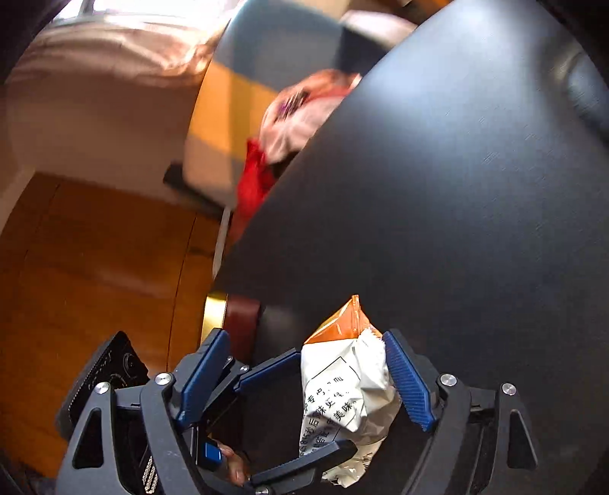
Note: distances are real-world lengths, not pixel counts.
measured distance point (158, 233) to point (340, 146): 161.3 cm.
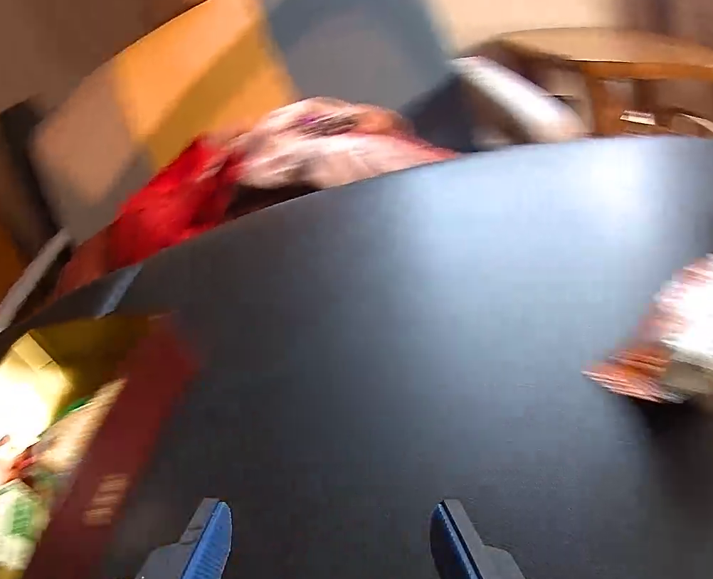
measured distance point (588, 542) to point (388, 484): 10.1 cm.
